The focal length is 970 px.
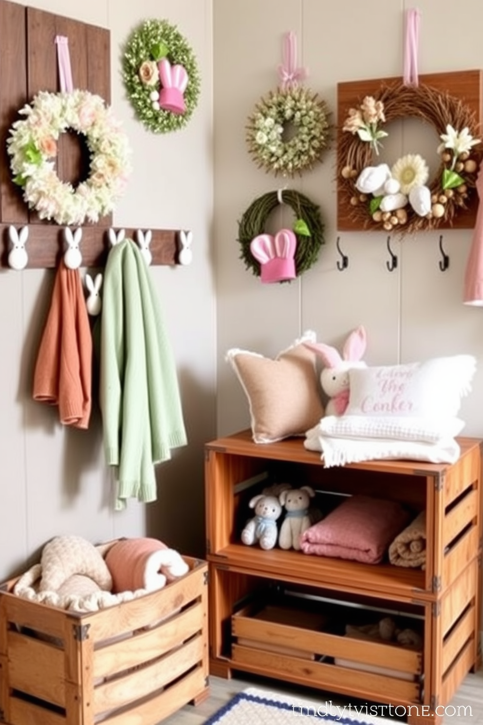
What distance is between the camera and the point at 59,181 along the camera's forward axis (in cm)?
256

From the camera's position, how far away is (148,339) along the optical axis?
2.78 meters

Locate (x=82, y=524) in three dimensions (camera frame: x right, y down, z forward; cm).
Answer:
(-46, 47, 281)

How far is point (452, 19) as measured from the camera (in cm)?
288

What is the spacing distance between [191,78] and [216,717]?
1.94 meters

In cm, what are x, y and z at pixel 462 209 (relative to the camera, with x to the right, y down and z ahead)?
(66, -45, 288)

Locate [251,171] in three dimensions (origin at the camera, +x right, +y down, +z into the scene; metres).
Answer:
(0.03, -0.65, 3.27)

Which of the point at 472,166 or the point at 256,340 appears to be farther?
the point at 256,340

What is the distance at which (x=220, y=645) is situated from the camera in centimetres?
298

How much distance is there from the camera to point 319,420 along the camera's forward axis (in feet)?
9.82

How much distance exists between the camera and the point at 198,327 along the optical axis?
10.8 feet

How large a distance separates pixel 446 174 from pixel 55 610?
5.33ft

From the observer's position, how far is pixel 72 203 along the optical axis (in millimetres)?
2588

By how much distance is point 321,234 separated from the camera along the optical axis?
3.13m

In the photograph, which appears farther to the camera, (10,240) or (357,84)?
(357,84)

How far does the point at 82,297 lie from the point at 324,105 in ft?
3.43

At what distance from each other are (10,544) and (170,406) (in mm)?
615

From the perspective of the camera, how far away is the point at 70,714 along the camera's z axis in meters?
2.35

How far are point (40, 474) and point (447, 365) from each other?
3.91 feet

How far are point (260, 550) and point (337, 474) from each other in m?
0.40

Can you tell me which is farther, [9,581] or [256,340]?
[256,340]
